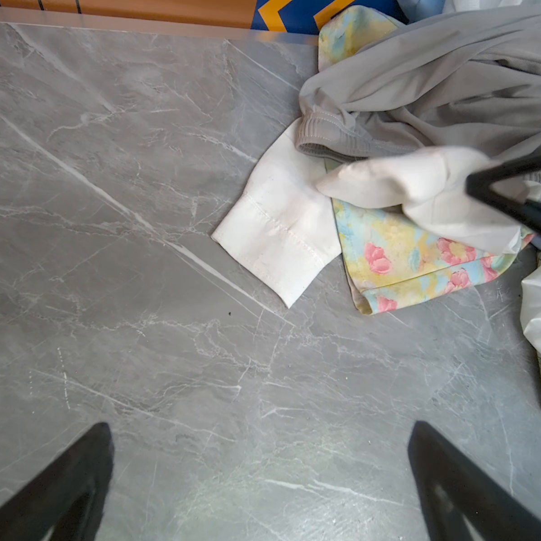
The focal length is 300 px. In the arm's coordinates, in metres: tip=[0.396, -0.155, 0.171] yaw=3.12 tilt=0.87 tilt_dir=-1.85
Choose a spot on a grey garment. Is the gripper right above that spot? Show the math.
Grey garment: pixel (498, 80)
Spot straight below the gripper: (203, 412)
Offset right in the picture ≈ 0.262 m
Offset up in the picture ≈ 0.283 m
Picture right, in the arm's axes = (cos(yaw), sin(yaw)) = (cos(3.12), sin(3.12)) = (-1.000, 0.022)
Picture up, in the arm's axes = (-sin(yaw), cos(yaw)) = (-0.022, -1.000)
Move = offset right * picture right + offset up * picture up = 0.262 * (-1.000, 0.022) + 0.283 * (-0.022, -1.000) = (-0.268, -0.277) m
Target = tip + move = (0.396, -0.155) + (-0.268, -0.277) = (0.128, -0.432) m
Distance to move = sqrt((-0.268)^2 + (-0.277)^2) = 0.385 m
Lined up (within 0.02 m)? 0.385 >= 0.02, so no
